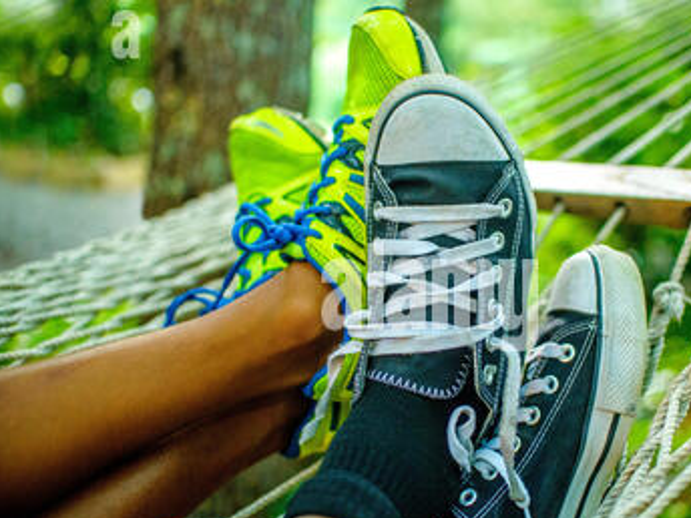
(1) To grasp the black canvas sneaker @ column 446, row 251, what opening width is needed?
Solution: 9 cm
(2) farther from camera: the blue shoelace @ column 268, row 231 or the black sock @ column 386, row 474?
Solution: the blue shoelace
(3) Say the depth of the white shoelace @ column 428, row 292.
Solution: 44 cm
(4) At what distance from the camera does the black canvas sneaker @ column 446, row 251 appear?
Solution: 45 cm
